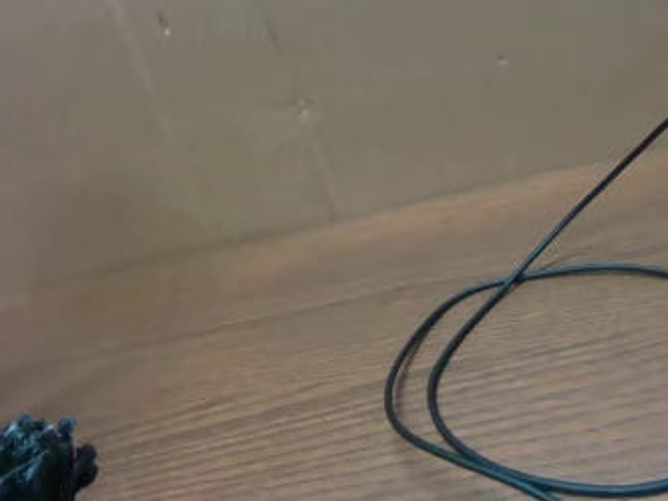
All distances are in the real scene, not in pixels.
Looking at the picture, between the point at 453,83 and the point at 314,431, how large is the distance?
342mm

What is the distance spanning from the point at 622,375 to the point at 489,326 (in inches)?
3.86

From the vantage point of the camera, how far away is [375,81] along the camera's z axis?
600mm

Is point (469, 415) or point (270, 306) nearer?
point (469, 415)

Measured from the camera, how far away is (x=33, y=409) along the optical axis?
1.770ft

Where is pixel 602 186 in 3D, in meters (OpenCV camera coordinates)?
(0.226, -0.054, 0.529)

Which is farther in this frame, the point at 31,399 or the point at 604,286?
the point at 31,399

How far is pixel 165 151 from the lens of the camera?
677mm

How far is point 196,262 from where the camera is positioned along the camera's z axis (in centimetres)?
69.6

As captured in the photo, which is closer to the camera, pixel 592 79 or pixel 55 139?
pixel 592 79

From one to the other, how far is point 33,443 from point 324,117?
22.03 inches

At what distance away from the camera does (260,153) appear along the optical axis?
65.8 cm

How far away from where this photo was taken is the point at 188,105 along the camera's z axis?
0.648m

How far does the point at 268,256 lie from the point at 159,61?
214 mm

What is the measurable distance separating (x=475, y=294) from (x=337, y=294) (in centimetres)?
12.1

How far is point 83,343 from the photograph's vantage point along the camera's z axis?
61.5 centimetres

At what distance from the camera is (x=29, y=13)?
2.075 ft

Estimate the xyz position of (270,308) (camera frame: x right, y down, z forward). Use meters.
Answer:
(-0.051, 0.048, 0.555)

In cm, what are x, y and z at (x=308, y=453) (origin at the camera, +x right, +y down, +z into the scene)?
(-1.3, 11.7, 38.7)

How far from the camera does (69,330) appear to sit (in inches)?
25.50

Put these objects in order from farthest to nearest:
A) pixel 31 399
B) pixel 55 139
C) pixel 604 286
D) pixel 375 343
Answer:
1. pixel 55 139
2. pixel 31 399
3. pixel 375 343
4. pixel 604 286

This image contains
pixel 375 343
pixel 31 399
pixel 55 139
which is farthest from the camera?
pixel 55 139

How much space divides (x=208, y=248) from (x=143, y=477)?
0.331 meters
